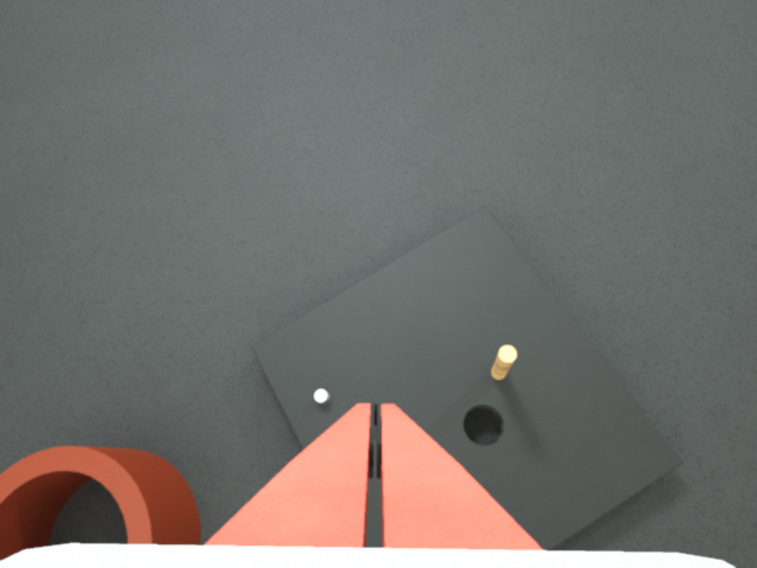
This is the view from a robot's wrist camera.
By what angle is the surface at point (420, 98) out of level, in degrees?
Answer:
Approx. 0°
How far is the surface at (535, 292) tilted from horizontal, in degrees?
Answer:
Approx. 0°
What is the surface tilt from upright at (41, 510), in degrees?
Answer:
Approx. 0°
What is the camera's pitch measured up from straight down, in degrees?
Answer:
Approx. 20°
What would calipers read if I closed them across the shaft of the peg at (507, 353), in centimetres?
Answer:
Approx. 0.7 cm
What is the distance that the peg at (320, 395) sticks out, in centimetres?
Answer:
Approx. 0.6 cm
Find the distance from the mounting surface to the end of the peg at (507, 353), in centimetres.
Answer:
Approx. 4.8 cm
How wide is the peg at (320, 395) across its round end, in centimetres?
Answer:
Approx. 0.6 cm
